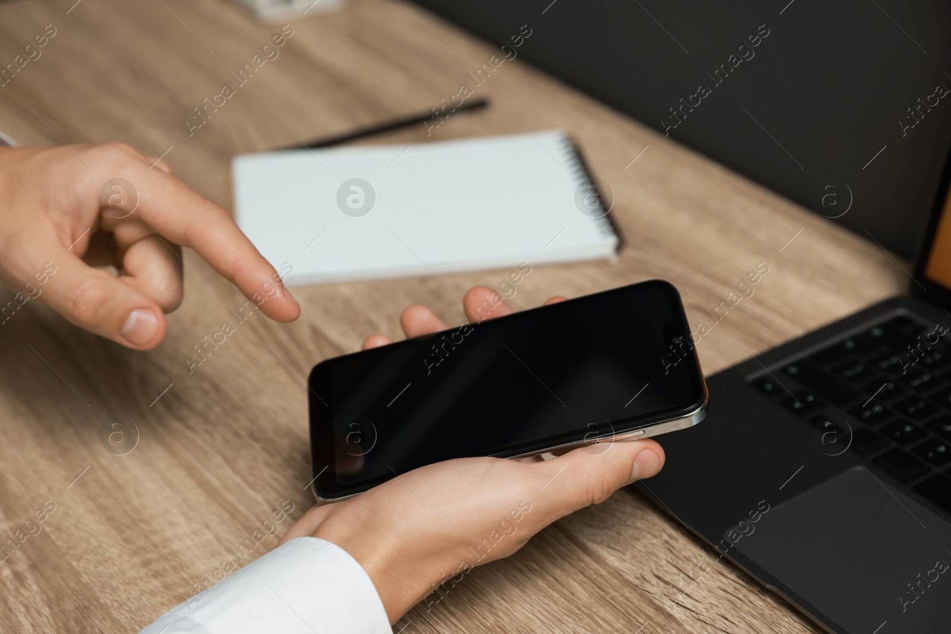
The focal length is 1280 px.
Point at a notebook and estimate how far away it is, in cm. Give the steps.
Location: (421, 207)
Endpoints: (235, 210), (608, 204)
Size in pixels = √((608 − 235)² + (210 − 204)²) = 373 px
Real size ≈ 19.2 cm
Distance from the camera = focal length × real size / size in pixels = 1280 × 19.2 / 373 = 65.9 cm
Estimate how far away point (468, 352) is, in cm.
50.9
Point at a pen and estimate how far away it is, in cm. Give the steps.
Location: (389, 125)
Endpoints: (288, 147), (488, 101)
Size in pixels = √((488 − 288)² + (147 − 101)²) = 205 px
Real size ≈ 11.7 cm
Distance from the camera = focal length × real size / size in pixels = 1280 × 11.7 / 205 = 73.1 cm
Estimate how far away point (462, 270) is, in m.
0.626
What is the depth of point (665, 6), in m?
0.684
